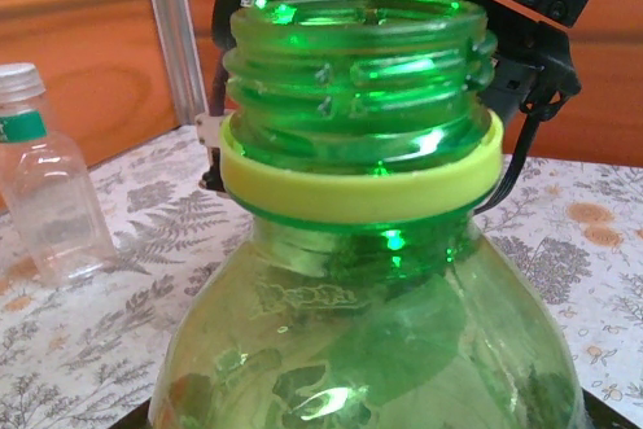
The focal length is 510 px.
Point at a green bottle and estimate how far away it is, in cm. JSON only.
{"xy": [367, 380], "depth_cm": 6.8}
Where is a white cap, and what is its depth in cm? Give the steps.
Position in the image: (4, 83)
Endpoints: (4, 65), (11, 102)
Size in the image = sqrt((11 - 4)^2 + (102 - 65)^2) = 38 px
Real size: about 2.6 cm
Depth = focal length * real size / size in the image = 510 * 2.6 / 38 = 34.9 cm
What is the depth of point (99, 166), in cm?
61.9
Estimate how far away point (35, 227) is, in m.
0.373
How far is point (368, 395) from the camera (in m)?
0.068
